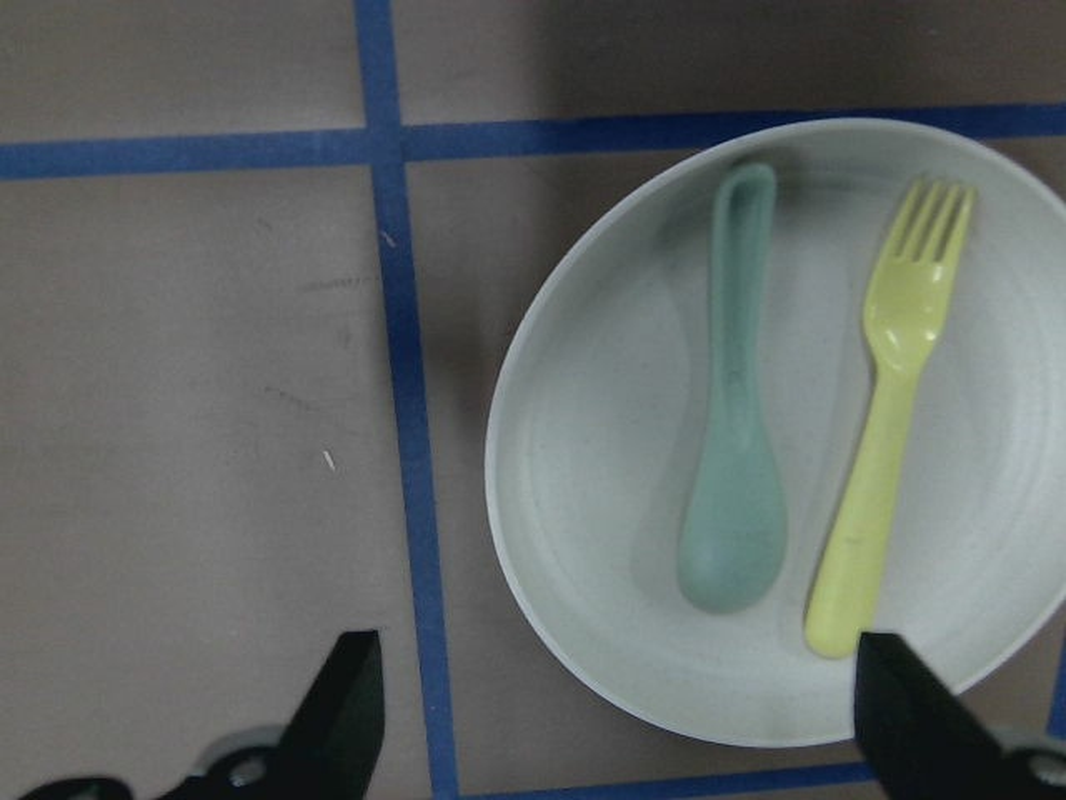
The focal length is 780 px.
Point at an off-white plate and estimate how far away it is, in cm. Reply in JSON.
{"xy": [602, 392], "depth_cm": 25.6}
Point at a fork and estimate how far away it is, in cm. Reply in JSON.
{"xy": [908, 292], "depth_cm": 23.4}
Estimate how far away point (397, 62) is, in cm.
22.5
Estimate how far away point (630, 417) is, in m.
0.259
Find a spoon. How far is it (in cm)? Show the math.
Position in the image: (730, 550)
Edges: (725, 610), (771, 168)
Size in the image = √((771 - 725)² + (610 - 168)²) = 444 px
Actual size ≈ 14.6 cm
Distance from the camera = focal length × actual size / size in the image = 780 × 14.6 / 444 = 25.6 cm
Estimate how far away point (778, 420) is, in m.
0.262
